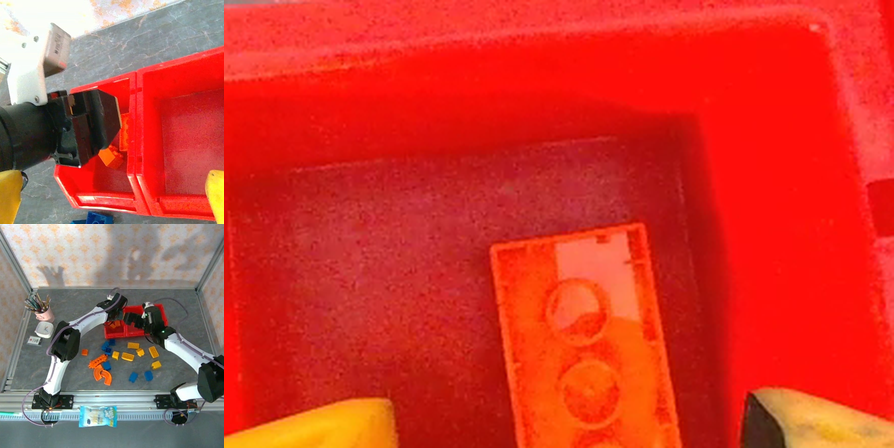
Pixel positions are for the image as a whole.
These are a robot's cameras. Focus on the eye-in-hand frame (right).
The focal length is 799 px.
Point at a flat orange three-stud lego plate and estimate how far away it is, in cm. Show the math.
Position in the image: (593, 398)
Endpoints: (514, 414), (672, 388)
Apparent size = sqrt((672 - 514)^2 + (414 - 388)^2) = 160 px
Real size: about 3.1 cm
Depth = focal length * real size / apparent size = 799 * 3.1 / 160 = 15.5 cm
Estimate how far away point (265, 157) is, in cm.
14.9
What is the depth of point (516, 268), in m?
0.158
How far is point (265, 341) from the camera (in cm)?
16.3
